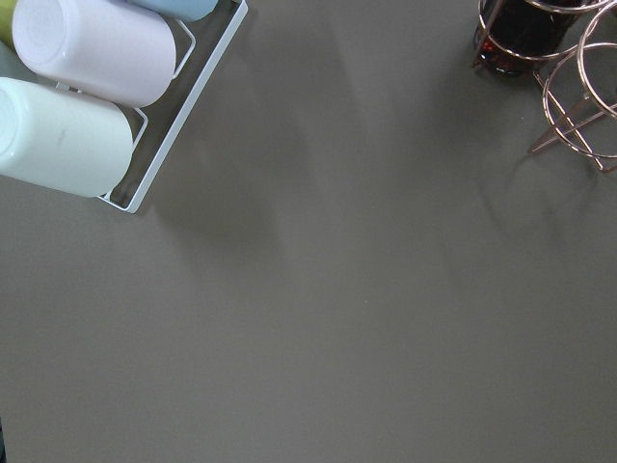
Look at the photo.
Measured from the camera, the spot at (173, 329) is 0.406 m away.
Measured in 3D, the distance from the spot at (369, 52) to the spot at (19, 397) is 0.458 m.
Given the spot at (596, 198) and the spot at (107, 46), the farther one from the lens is the spot at (596, 198).
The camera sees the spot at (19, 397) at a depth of 0.419 m.
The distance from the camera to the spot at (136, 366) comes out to 0.407 m.
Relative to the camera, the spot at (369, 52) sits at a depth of 0.411 m.
